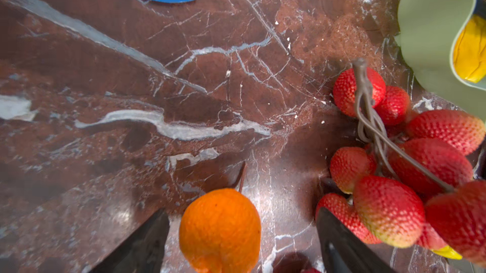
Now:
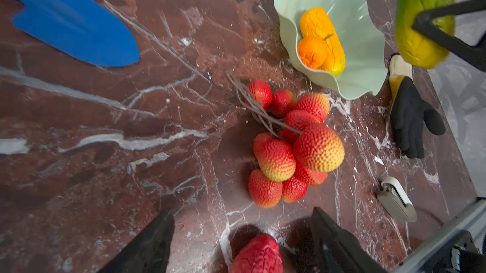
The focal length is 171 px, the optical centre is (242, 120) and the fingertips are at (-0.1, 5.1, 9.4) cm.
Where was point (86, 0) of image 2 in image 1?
out of view
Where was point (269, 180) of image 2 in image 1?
[359, 224]
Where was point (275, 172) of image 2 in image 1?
[392, 238]
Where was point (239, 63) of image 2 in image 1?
[332, 30]
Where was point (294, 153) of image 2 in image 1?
[429, 216]
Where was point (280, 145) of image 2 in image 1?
[403, 193]
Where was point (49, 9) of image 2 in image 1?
out of view
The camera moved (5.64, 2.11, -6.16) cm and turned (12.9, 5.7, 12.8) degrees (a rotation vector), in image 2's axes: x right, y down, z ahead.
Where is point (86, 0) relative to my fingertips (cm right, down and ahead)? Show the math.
Match in image 1: out of view, so can't triangulate
Depth ≈ 17.4 cm
Right of the camera ≈ -16.0 cm
Down from the camera ≈ -11.5 cm
From the fingertips = (right, down, depth) - fingertips = (-16.0, -11.5, 17.4) - (-0.1, 5.1, 9.4) = (-15.9, -16.6, 8.0) cm
Between the fingers? no
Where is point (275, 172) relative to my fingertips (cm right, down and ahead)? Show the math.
Match in image 1: (392, 238)
Lens distortion: small
Corrected for the turn = (392, 238) rotated by (-12.9, -5.7, -12.8) degrees = (414, 249)
Shift in x = 414 - 275 = 139 px
Pixels from centre = 414 - 242 = 172 px
Depth = (focal length × move right - pixels from centre × move ahead) / shift = (171 × 5.64 - 172 × (-6.16)) / 139 = (964.44 - (-1059.52)) / 139 = 2023.96 / 139 = 14.6 cm
Right of the camera ≈ 2.8 cm
Down from the camera ≈ 4.2 cm
From the fingertips = (right, down, depth) - fingertips = (2.8, 4.2, 14.6) - (-0.1, 5.1, 9.4) = (2.9, -0.9, 5.2) cm
Between the fingers? no
